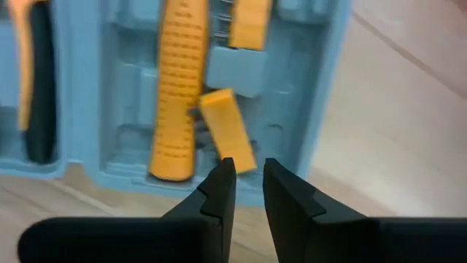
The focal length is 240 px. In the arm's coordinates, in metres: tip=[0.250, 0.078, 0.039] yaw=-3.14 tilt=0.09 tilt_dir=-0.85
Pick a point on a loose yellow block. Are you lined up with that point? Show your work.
Loose yellow block: at (228, 131)
Where the gripper would land: (254, 150)
Gap right in the picture ≈ -0.014 m
Gap up in the picture ≈ 0.013 m
Picture right, in the arm's axes = (cos(yaw), sin(yaw)) = (cos(-3.14), sin(-3.14)) = (-1.000, -0.002)
Picture up, in the arm's axes = (-sin(yaw), cos(yaw)) = (0.002, -1.000)
Move = gap right * picture right + gap up * picture up = -0.014 * (-1.000, -0.002) + 0.013 * (0.002, -1.000) = (0.014, -0.013) m
Goal = tip + move = (0.250, 0.078) + (0.014, -0.013) = (0.264, 0.065) m
Distance to move = sqrt(0.014^2 + (-0.013)^2) = 0.019 m
Lined up (within 0.02 m)? 0.019 < 0.02, so yes
